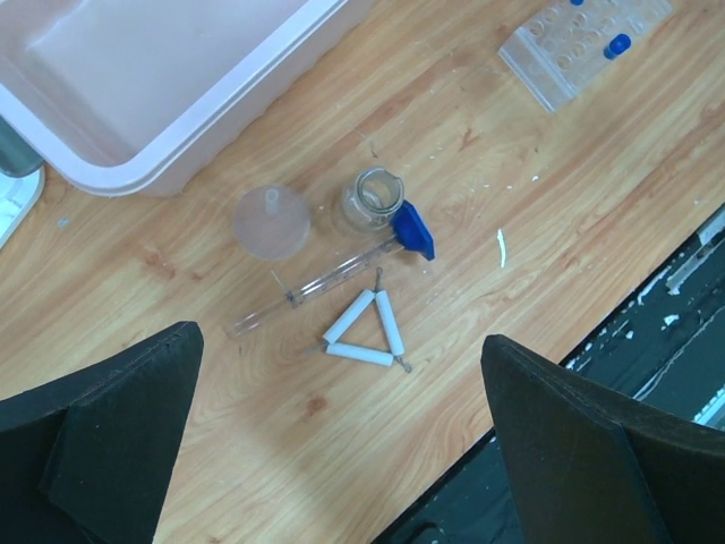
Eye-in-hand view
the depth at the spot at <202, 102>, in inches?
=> Somewhere near 10.0 inches.
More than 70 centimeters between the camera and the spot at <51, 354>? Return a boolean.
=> false
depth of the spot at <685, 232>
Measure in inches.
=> 18.4 inches or so.
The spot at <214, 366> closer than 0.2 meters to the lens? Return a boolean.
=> false
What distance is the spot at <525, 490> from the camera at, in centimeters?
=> Estimated at 11.5 centimeters.
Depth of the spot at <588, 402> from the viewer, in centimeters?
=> Estimated at 9.2 centimeters.
